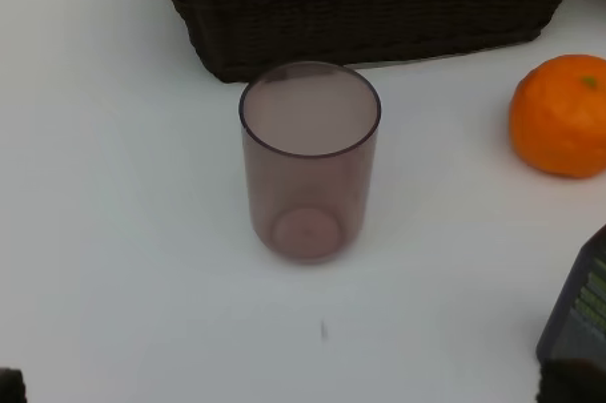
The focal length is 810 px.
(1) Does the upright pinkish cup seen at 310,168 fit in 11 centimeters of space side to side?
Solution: yep
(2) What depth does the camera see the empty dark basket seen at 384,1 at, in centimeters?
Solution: 50.5 centimeters
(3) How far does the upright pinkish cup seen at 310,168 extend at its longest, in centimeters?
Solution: 11.2 centimeters
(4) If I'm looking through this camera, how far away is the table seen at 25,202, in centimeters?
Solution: 49.4 centimeters
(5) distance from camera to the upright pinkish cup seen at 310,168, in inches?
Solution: 15.0 inches
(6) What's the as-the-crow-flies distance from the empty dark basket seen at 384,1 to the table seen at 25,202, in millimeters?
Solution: 253 millimeters
